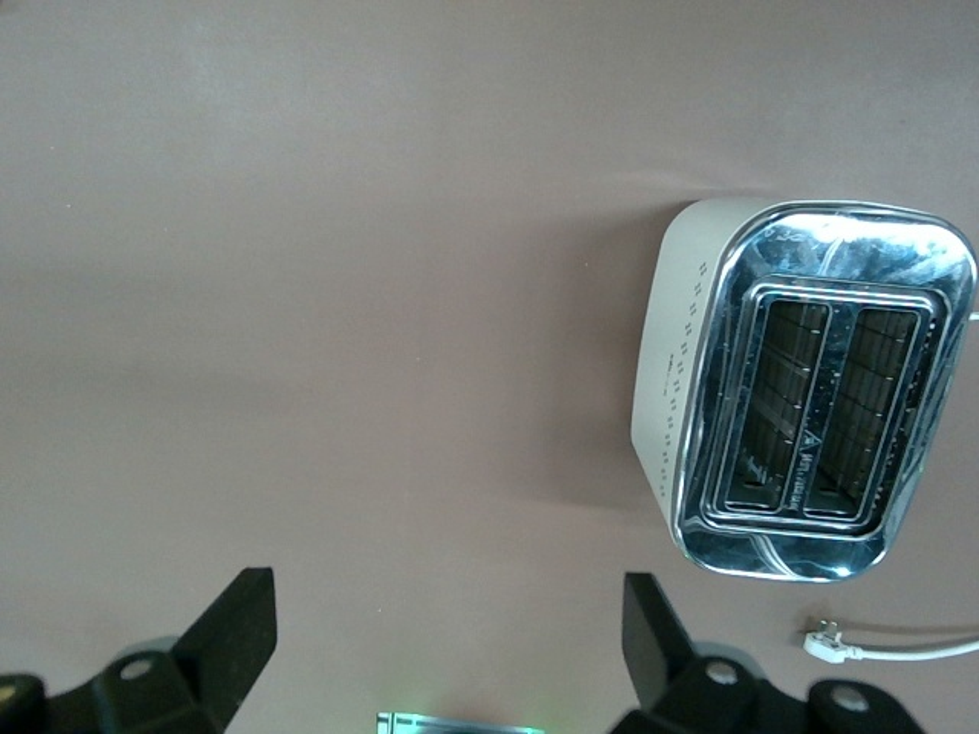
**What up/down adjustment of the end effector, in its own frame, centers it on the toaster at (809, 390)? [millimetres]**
Go 24 mm up.

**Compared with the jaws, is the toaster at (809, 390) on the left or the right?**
Right, judging by the image.

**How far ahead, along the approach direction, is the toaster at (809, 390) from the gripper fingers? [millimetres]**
198 mm from the fingertips.

